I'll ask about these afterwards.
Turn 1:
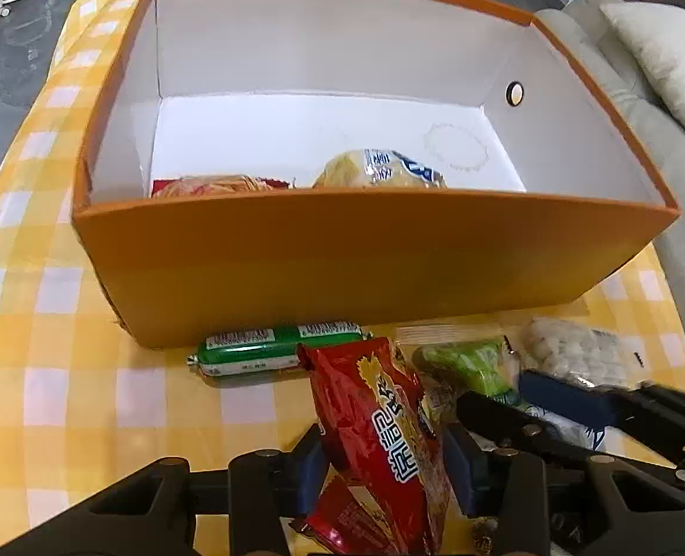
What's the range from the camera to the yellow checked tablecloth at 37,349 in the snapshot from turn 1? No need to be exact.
From the lens, the yellow checked tablecloth at 37,349 in the snapshot from turn 1 is about 20 centimeters away.
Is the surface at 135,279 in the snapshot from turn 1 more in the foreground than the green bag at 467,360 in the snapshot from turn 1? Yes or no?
Yes
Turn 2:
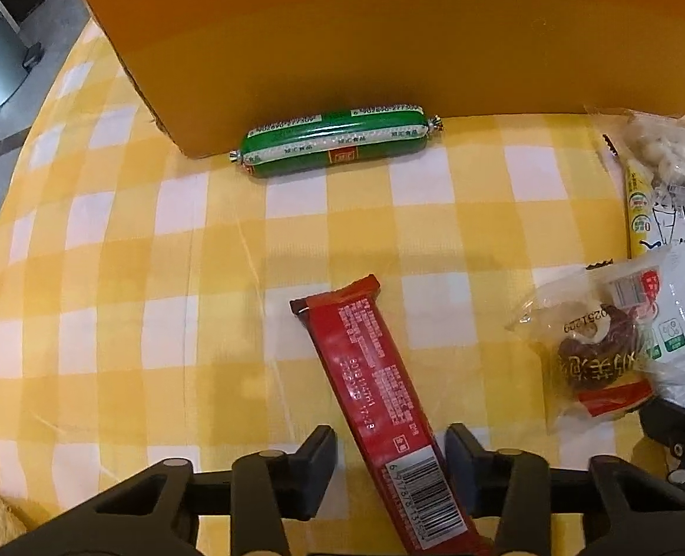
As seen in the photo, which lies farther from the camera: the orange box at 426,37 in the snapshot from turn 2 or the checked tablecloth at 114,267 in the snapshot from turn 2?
Depth comparison of the orange box at 426,37 in the snapshot from turn 2 and the checked tablecloth at 114,267 in the snapshot from turn 2: the farther is the checked tablecloth.
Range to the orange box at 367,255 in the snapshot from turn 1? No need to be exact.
Looking through the camera, the orange box at 367,255 in the snapshot from turn 1 is about 18 centimeters away.
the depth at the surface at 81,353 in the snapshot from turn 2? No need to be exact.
The distance from the camera to the surface at 81,353 in the snapshot from turn 2 is 18 centimeters.
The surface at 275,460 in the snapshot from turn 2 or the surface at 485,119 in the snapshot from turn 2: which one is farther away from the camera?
Of the surface at 275,460 in the snapshot from turn 2 and the surface at 485,119 in the snapshot from turn 2, the one farther from the camera is the surface at 485,119 in the snapshot from turn 2.
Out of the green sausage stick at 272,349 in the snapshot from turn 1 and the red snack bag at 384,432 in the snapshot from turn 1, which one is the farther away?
Given the green sausage stick at 272,349 in the snapshot from turn 1 and the red snack bag at 384,432 in the snapshot from turn 1, the farther one from the lens is the green sausage stick.
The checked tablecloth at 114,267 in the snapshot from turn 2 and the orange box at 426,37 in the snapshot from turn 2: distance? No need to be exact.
From the checked tablecloth at 114,267 in the snapshot from turn 2 to the orange box at 426,37 in the snapshot from turn 2 it is 17 centimeters.
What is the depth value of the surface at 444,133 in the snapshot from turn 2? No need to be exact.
The surface at 444,133 in the snapshot from turn 2 appears at a camera distance of 20 centimeters.
